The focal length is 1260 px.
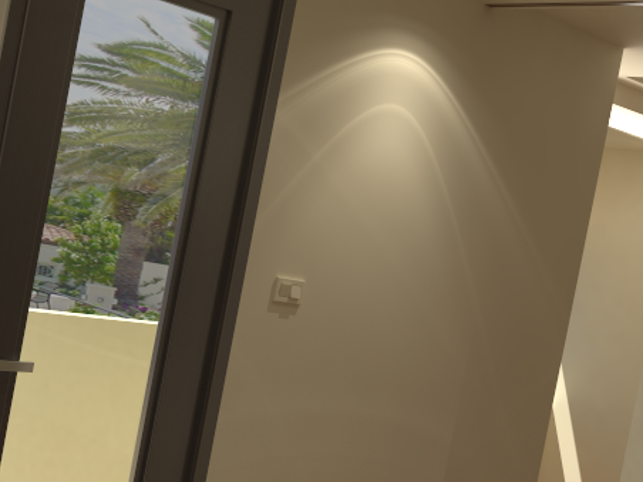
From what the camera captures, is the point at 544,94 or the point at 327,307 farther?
the point at 544,94

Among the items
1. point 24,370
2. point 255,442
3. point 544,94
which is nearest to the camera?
point 24,370

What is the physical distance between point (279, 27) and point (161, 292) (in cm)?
90

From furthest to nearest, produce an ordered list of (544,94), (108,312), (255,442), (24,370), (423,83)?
(544,94)
(423,83)
(255,442)
(108,312)
(24,370)

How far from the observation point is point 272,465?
418 cm

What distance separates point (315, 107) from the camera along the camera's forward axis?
411cm

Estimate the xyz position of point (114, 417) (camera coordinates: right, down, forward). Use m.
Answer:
(-0.62, 0.53, 3.76)

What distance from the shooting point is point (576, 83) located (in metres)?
5.09

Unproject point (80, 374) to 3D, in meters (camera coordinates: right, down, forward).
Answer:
(-0.71, 0.39, 3.65)

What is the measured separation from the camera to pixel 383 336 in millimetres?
4490

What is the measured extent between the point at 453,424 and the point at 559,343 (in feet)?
2.27

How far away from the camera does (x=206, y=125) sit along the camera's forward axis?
385 centimetres

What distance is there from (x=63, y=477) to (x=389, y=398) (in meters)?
1.35

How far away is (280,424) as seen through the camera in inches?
165

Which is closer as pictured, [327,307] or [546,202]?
[327,307]

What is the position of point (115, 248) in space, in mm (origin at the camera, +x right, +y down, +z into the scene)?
(-606, 21, 3684)

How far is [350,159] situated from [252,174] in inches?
17.4

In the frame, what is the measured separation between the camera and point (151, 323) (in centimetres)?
382

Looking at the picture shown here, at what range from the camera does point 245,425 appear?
4.07 meters

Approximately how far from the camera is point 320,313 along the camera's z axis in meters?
4.25

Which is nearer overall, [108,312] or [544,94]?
[108,312]

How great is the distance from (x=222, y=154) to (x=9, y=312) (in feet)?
2.83

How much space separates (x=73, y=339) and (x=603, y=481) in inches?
190
